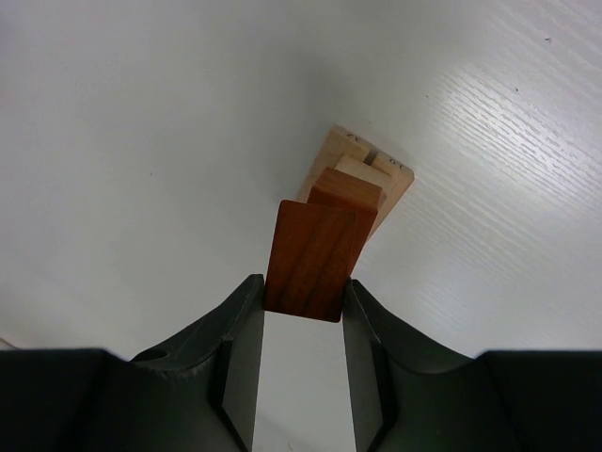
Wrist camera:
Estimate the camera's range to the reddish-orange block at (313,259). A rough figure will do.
14 centimetres

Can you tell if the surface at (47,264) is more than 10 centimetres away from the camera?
yes

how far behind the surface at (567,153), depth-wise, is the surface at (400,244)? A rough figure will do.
5 centimetres

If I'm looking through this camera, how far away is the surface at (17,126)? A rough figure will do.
27 centimetres

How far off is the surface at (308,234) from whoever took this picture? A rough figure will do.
14 centimetres

